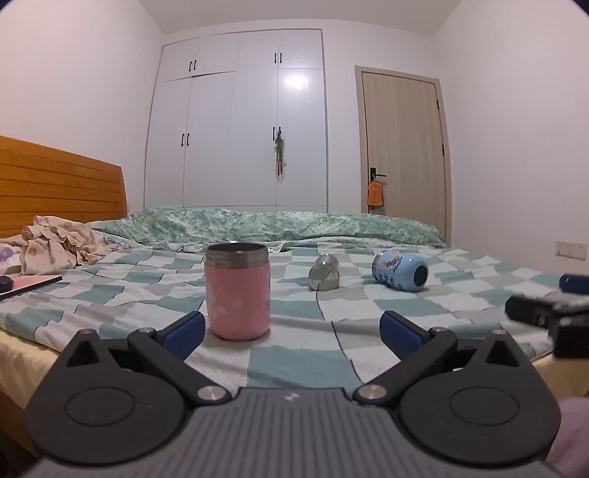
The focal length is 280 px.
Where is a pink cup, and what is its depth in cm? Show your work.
Pixel: (236, 267)
Edges: (206, 291), (270, 291)
Size in the image = 270 - 206 = 64 px
Actual size ~ 7.7 cm
Depth = focal length * actual size / size in the image = 280 * 7.7 / 64 = 33.7 cm
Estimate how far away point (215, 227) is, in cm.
128.8
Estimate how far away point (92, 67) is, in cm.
130.2
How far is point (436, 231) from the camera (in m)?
1.27
